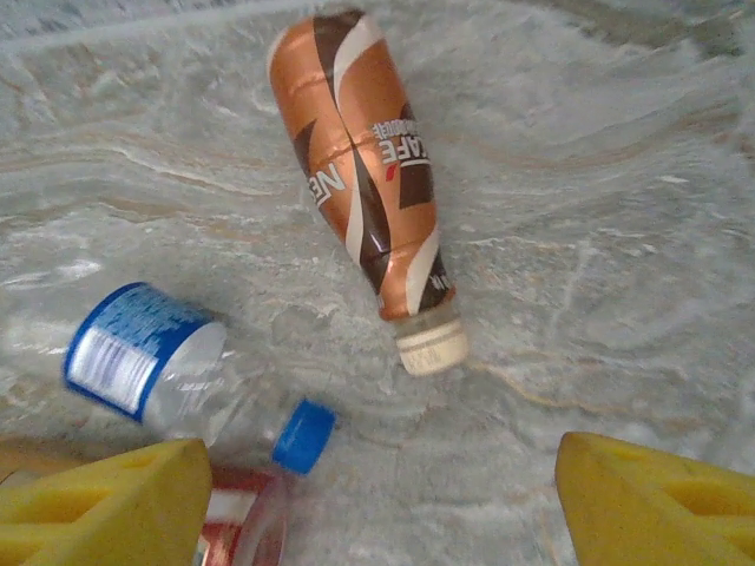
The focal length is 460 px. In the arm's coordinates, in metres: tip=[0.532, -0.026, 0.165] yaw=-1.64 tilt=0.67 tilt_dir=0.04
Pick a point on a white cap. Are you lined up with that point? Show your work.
White cap: at (433, 349)
Where the gripper would land if lowered straight down: (408, 415)
Gap right in the image: about 0.013 m
Gap up in the image: about 0.030 m
Image right, in the arm's axes = (cos(yaw), sin(yaw)) = (cos(-1.64), sin(-1.64)) = (-0.069, -0.998)
Image up, in the arm's axes = (-sin(yaw), cos(yaw)) = (0.998, -0.069)
Move = gap right * image right + gap up * image up = 0.013 * (-0.069, -0.998) + 0.030 * (0.998, -0.069) = (0.029, -0.015) m
New position = tip + move = (0.532, -0.026) + (0.029, -0.015) = (0.561, -0.041) m
Distance to move = sqrt(0.029^2 + (-0.015)^2) = 0.033 m
Lined up (within 0.02 m)? 0.033 >= 0.02, so no
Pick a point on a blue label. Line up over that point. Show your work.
Blue label: at (149, 354)
Where the gripper would land if lowered straight down: (408, 415)
Gap right in the image: about -0.103 m
Gap up in the image: about 0.029 m
Image right, in the arm's axes = (cos(yaw), sin(yaw)) = (cos(-1.64), sin(-1.64)) = (-0.069, -0.998)
Image up, in the arm's axes = (-sin(yaw), cos(yaw)) = (0.998, -0.069)
Move = gap right * image right + gap up * image up = -0.103 * (-0.069, -0.998) + 0.029 * (0.998, -0.069) = (0.036, 0.101) m
New position = tip + move = (0.532, -0.026) + (0.036, 0.101) = (0.568, 0.075) m
Distance to move = sqrt(0.036^2 + 0.101^2) = 0.107 m
Lined up already (within 0.02 m)? 0.107 >= 0.02, so no
